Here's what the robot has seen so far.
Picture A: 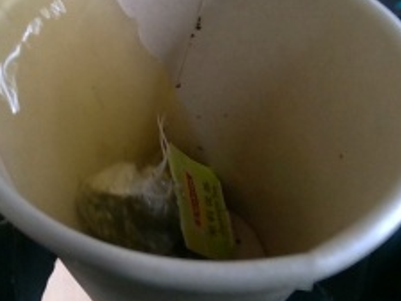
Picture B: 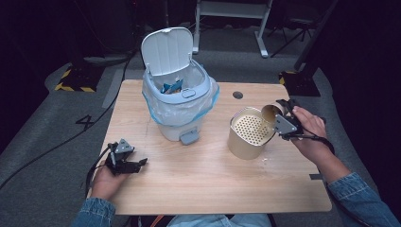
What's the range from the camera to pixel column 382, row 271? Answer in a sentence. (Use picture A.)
I'd say 8 centimeters.
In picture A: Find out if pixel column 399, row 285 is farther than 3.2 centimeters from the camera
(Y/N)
Y
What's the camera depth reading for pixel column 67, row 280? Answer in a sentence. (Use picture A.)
It's 34 centimeters away.
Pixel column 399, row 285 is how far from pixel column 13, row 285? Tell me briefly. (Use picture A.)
Estimated: 7 centimeters.
